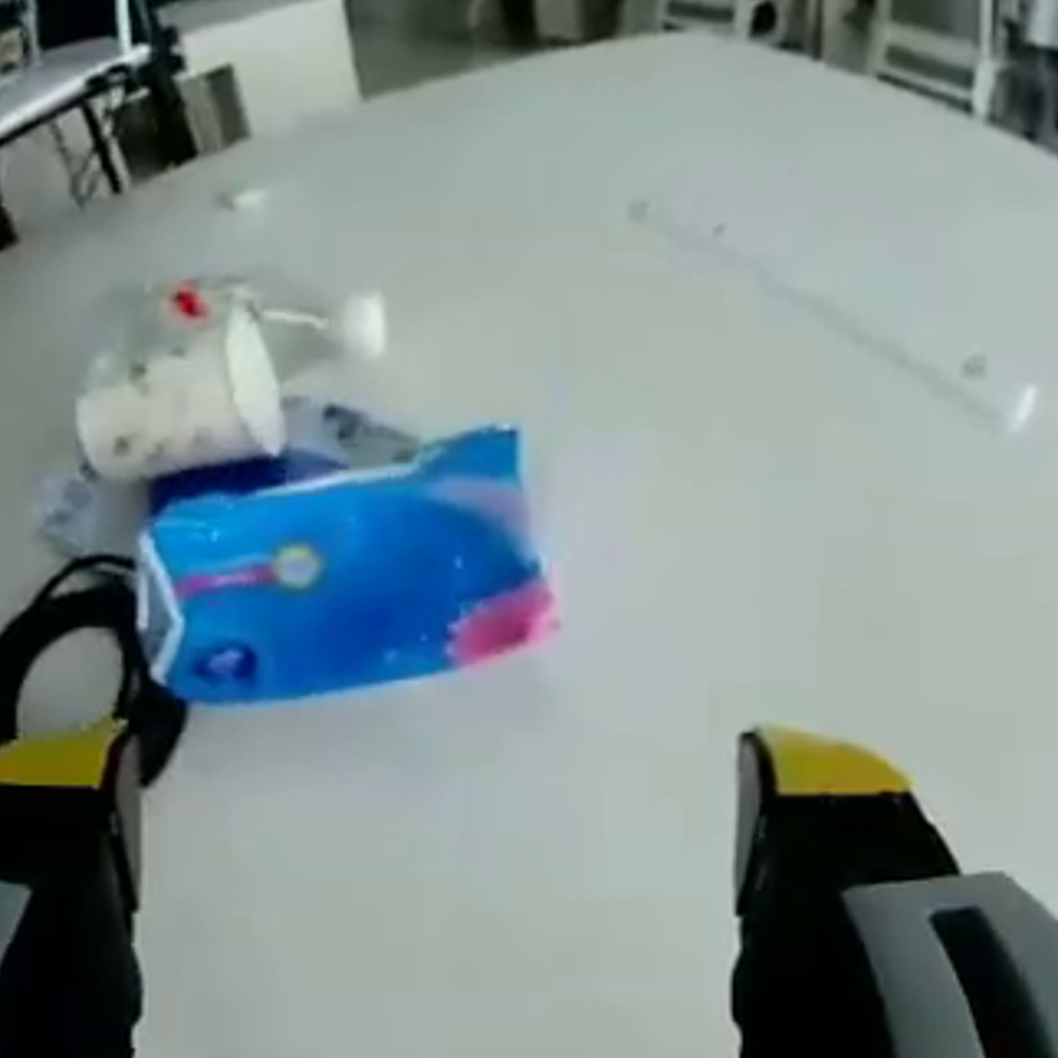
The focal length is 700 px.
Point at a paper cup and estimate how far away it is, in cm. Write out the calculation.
Pixel: (198, 402)
Edge pixels: (167, 348), (189, 468)
Apparent size = √((189 − 167)² + (468 − 348)²) = 122 px
Actual size ≈ 5.2 cm
Distance = focal length × actual size / apparent size = 700 × 5.2 / 122 = 29.8 cm
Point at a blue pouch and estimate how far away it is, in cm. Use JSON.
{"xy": [395, 573], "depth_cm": 22.4}
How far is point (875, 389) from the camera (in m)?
0.308
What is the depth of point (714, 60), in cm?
80.1
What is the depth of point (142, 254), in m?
0.540
